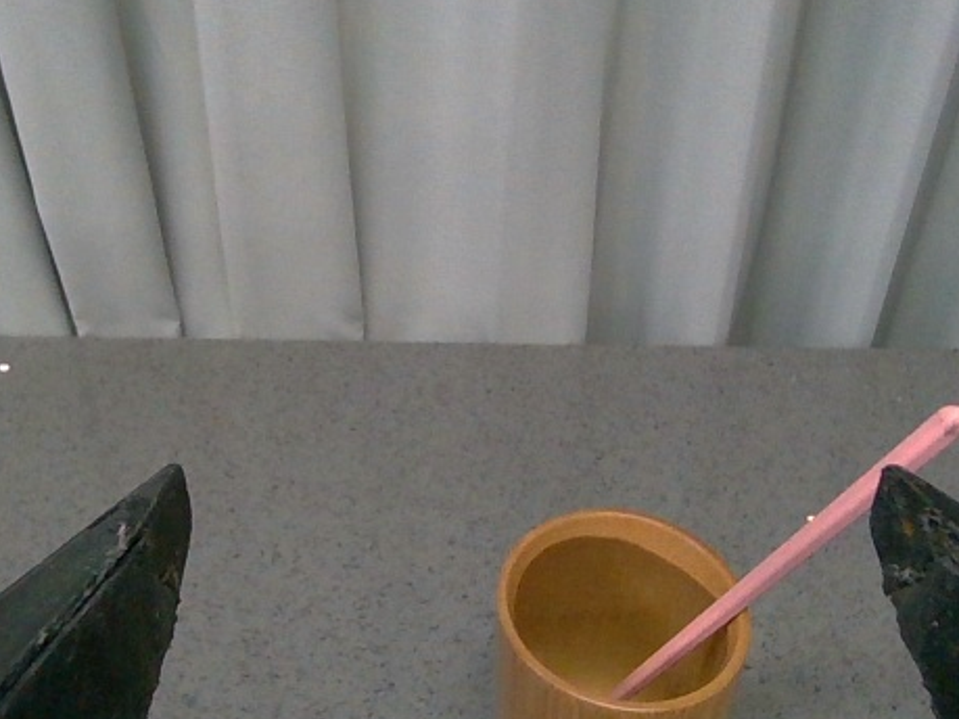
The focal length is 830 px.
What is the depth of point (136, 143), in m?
0.563
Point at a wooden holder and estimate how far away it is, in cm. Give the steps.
Pixel: (611, 711)
Edges: (499, 650), (746, 653)
Size in pixels = √((746 - 499)² + (653 - 650)²) = 247 px
Real size ≈ 7.7 cm
Depth = focal length · real size / size in pixels = 830 · 7.7 / 247 = 25.9 cm
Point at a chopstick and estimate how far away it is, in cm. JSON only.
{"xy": [799, 552], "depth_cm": 24.9}
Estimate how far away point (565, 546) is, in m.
0.306
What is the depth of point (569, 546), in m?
0.307
